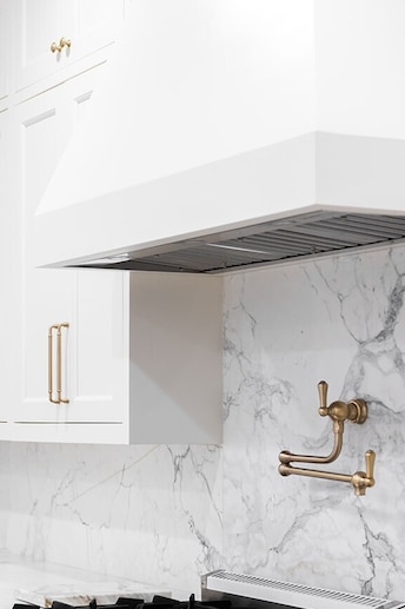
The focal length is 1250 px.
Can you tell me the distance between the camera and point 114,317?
3.20 meters

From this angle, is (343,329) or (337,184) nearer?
(337,184)

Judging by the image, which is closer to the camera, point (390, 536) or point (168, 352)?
point (390, 536)

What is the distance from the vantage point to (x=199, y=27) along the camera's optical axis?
8.57 ft

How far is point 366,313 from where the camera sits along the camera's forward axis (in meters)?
2.79

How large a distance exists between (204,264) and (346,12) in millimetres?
901

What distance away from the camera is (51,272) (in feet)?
11.6

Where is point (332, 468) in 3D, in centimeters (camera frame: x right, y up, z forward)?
(30, -38, 287)

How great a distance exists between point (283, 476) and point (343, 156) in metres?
1.07

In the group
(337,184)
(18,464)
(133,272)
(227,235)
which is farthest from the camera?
(18,464)

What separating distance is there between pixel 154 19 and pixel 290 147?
723 mm

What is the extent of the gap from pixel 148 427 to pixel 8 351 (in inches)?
30.4

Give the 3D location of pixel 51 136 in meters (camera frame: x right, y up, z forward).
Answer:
(-0.43, 0.47, 3.55)

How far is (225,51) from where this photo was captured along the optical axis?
2516 mm

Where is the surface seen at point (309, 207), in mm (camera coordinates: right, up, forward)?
(180, 162, 2144)

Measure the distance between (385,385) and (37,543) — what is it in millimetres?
1908

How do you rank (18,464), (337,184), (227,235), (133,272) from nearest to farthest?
(337,184) → (227,235) → (133,272) → (18,464)

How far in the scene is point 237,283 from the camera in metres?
3.26

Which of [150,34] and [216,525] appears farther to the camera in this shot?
[216,525]

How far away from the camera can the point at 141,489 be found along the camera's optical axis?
3.62 m

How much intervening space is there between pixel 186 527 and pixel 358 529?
75 cm

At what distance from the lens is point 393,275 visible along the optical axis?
2.72m

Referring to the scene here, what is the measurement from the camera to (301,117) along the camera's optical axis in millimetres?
2200
